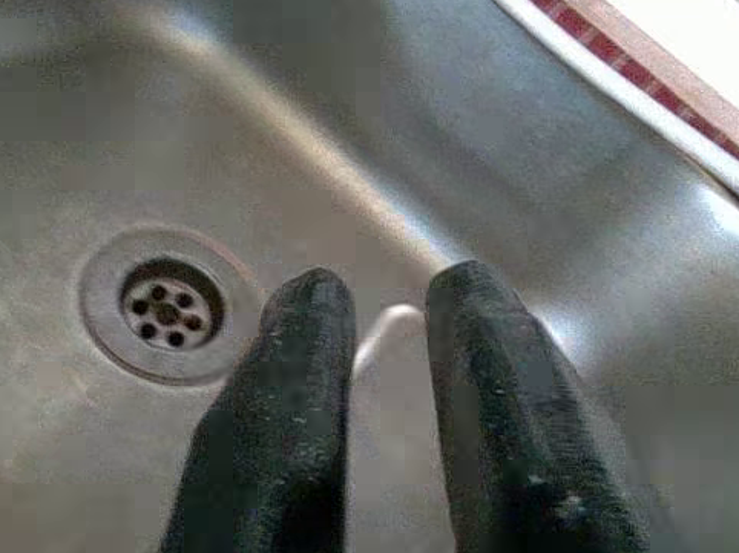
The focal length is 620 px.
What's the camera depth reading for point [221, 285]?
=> It's roughly 29.5 cm from the lens.
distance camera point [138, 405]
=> Looks like 25.0 cm.
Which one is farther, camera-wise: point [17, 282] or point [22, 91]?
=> My answer is point [22, 91].
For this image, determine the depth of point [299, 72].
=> Its depth is about 35.1 cm.
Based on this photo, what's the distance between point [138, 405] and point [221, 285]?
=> Straight line: 7.0 cm.
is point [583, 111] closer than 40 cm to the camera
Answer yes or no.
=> yes
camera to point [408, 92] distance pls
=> Depth: 32.6 cm.
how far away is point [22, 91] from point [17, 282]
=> Close to 10.8 cm.
